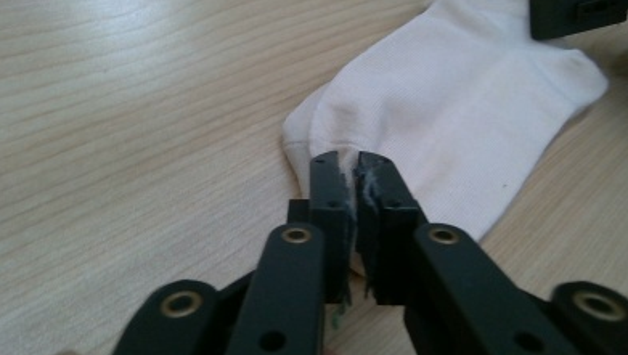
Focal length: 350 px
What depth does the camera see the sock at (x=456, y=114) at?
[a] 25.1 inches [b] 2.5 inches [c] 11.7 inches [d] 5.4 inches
d
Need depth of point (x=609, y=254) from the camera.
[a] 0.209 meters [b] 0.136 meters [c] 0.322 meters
b
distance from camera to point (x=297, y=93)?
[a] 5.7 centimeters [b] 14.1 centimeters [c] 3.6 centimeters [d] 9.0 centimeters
b
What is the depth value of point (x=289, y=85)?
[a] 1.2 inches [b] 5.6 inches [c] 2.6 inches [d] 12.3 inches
b
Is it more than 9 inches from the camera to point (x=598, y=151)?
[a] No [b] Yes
a
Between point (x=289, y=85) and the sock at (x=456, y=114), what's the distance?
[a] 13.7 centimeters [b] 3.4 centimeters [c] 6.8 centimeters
c
